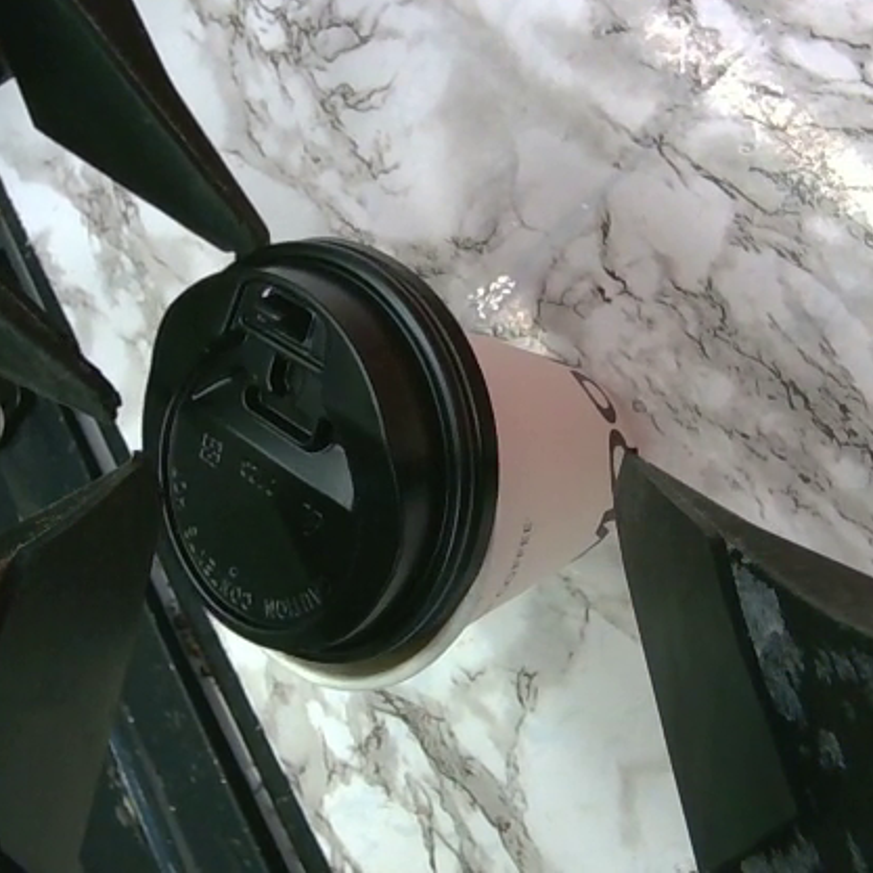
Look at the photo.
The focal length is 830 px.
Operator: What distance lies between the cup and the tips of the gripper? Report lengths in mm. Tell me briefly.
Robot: 5 mm from the fingertips.
